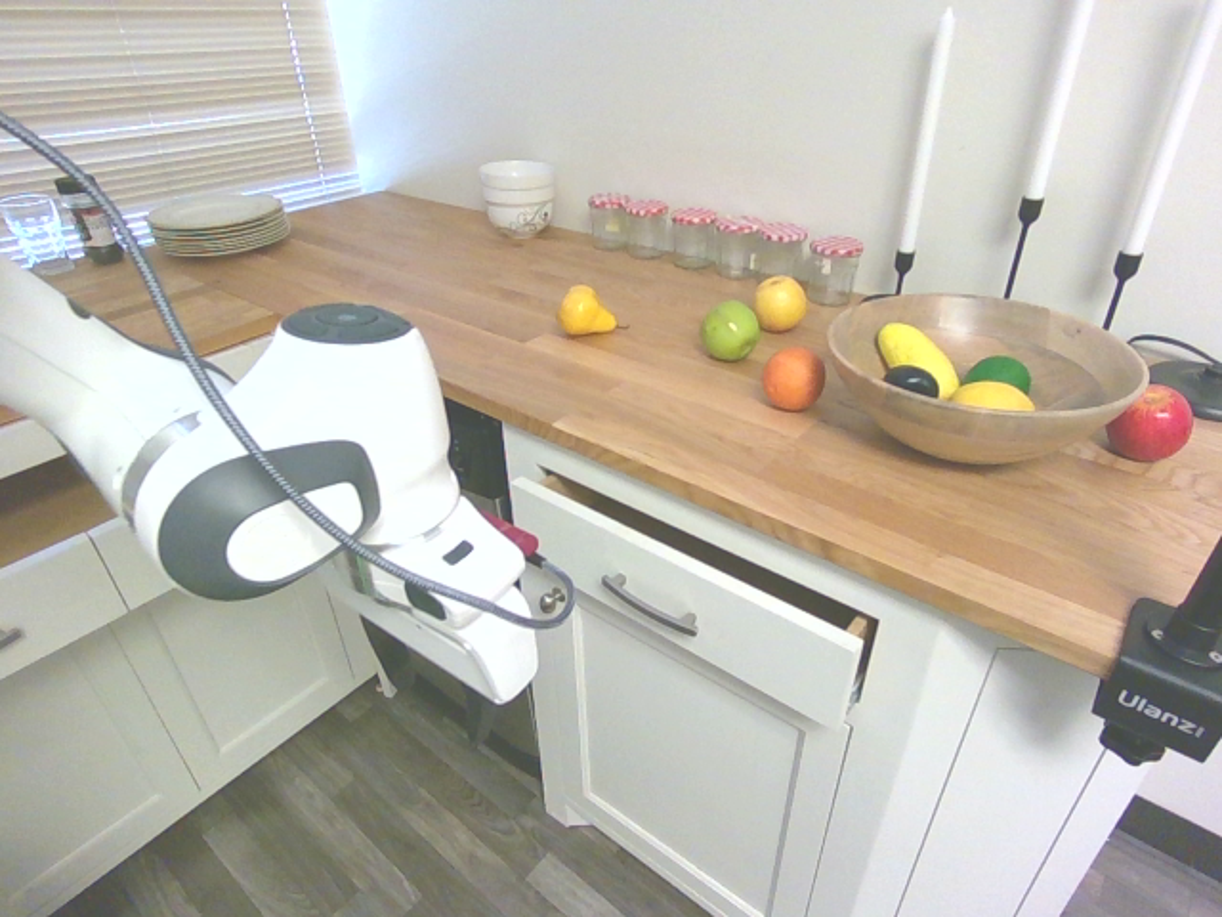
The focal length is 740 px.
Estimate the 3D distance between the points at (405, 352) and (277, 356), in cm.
6.5
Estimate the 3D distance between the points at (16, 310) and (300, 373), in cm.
13.3
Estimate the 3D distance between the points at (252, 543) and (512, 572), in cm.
15.9
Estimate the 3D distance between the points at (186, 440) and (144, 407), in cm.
5.5
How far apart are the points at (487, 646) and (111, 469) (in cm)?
22.9
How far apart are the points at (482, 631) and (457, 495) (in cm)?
8.9
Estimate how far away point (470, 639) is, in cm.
45.4
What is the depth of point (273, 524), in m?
0.367
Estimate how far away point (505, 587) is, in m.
0.466
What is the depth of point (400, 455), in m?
0.420
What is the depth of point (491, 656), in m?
0.463
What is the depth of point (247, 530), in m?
0.359
